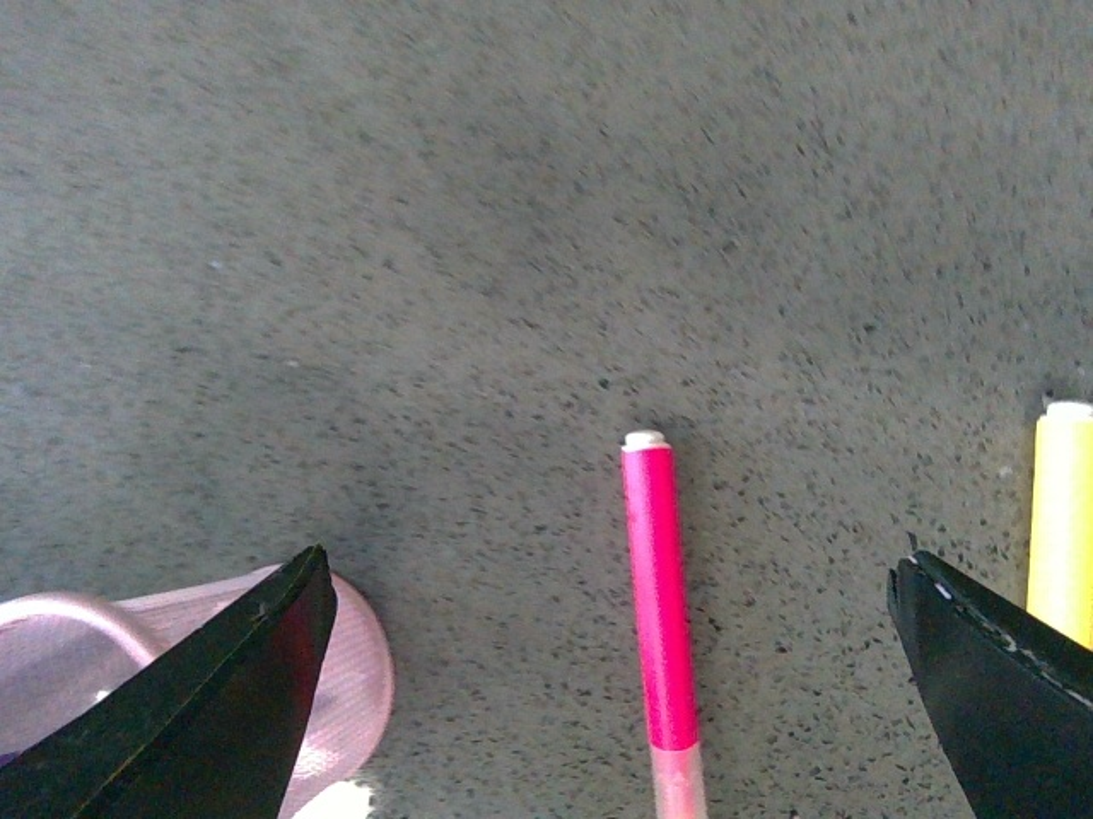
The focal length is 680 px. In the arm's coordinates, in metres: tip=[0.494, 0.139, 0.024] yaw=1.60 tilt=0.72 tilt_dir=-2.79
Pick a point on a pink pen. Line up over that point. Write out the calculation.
Pink pen: at (646, 453)
Spot straight below the gripper: (671, 545)
Gap right in the picture ≈ -0.008 m
Gap up in the picture ≈ 0.029 m
Picture right, in the arm's axes = (cos(yaw), sin(yaw)) = (cos(1.60), sin(1.60)) = (-0.029, 1.000)
Picture up, in the arm's axes = (-sin(yaw), cos(yaw)) = (-1.000, -0.029)
Move = gap right * picture right + gap up * picture up = -0.008 * (-0.029, 1.000) + 0.029 * (-1.000, -0.029) = (-0.029, -0.009) m
Goal = tip + move = (0.494, 0.139) + (-0.029, -0.009) = (0.465, 0.130) m
Distance to move = sqrt((-0.029)^2 + (-0.009)^2) = 0.030 m
Already lined up (within 0.02 m)? 0.030 >= 0.02, so no
